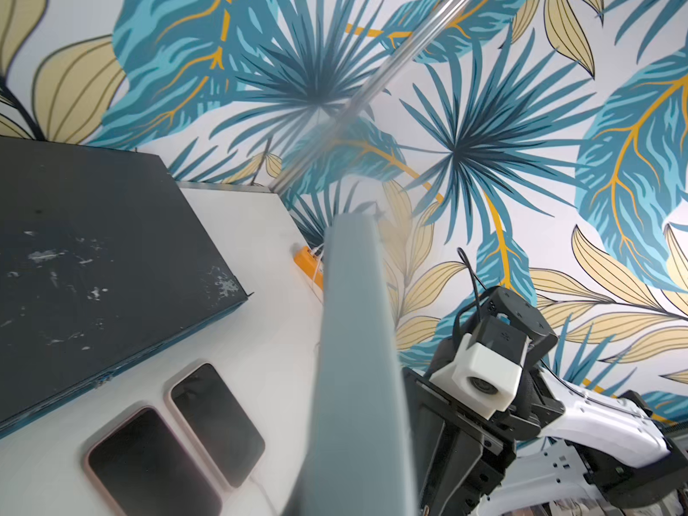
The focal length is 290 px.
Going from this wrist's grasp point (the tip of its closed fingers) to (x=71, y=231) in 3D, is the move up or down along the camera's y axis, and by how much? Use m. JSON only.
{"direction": "up", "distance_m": 0.078}

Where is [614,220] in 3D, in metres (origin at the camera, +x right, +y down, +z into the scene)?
(0.576, -0.074, 0.604)

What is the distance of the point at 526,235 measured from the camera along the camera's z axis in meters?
0.672

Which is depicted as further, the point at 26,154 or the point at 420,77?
the point at 420,77

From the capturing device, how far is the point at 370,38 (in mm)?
610

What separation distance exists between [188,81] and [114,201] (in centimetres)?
19.7

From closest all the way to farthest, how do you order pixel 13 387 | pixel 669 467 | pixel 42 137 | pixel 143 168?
pixel 13 387 → pixel 669 467 → pixel 42 137 → pixel 143 168

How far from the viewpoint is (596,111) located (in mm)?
588

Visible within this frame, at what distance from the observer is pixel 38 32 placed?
0.292 m

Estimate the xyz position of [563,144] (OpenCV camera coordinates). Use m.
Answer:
(0.476, -0.230, 0.618)

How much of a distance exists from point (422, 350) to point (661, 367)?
1.675ft

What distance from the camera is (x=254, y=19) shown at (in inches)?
16.56

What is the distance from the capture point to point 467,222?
718 millimetres

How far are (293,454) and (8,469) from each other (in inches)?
12.51

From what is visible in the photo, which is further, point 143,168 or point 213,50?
point 143,168

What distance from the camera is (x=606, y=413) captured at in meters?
0.349

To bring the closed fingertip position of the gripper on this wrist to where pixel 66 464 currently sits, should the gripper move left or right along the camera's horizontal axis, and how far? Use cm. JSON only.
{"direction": "left", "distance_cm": 26.1}

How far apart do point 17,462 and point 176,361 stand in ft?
0.520

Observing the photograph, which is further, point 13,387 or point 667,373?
point 667,373

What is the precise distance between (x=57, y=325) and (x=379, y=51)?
73.0 centimetres

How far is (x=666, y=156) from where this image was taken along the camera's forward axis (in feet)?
1.826

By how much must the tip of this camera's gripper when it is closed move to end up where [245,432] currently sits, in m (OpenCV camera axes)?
(-0.142, 0.183, 0.319)

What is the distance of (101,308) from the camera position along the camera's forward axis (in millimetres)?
324

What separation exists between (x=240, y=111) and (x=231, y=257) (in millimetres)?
266

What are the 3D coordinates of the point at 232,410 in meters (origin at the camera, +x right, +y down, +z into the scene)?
(-0.159, 0.204, 0.415)

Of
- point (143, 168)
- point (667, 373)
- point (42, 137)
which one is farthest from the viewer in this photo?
point (667, 373)

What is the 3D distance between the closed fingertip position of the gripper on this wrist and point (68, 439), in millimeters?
348
